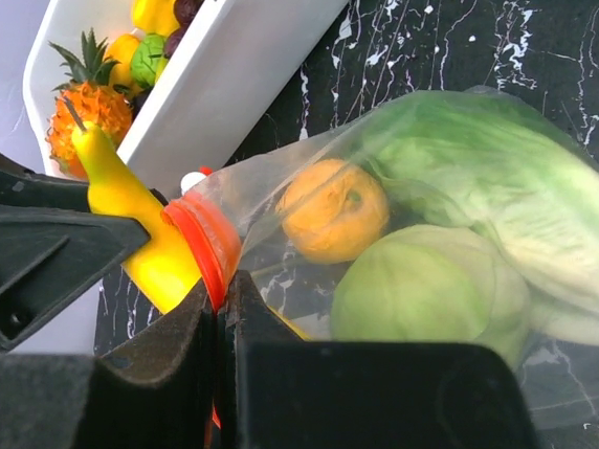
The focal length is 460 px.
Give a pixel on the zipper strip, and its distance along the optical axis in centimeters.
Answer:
(205, 238), 13.6 centimeters

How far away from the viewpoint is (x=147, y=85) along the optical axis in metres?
0.546

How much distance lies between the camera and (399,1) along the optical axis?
396 mm

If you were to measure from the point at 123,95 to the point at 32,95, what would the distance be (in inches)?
6.27

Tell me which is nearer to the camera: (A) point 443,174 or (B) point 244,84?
(A) point 443,174

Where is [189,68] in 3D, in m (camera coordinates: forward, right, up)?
(0.343, -0.086, 0.120)

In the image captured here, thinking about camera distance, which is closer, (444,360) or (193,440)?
(444,360)

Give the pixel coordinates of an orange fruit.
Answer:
[331,209]

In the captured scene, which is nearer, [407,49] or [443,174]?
[443,174]

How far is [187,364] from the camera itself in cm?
7.7

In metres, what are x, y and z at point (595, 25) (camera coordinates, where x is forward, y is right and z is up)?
(0.308, 0.185, 0.126)

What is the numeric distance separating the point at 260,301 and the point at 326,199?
0.138 metres

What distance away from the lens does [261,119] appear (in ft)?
1.601

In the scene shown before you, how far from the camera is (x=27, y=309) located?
0.197 metres

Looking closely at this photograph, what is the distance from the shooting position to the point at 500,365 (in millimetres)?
36

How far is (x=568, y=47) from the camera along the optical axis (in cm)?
31.6

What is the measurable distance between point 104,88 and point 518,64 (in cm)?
40.5

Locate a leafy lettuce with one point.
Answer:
[525,196]

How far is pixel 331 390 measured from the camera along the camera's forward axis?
0.107ft

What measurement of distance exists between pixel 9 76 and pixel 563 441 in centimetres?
72.7

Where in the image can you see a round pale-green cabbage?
[420,290]
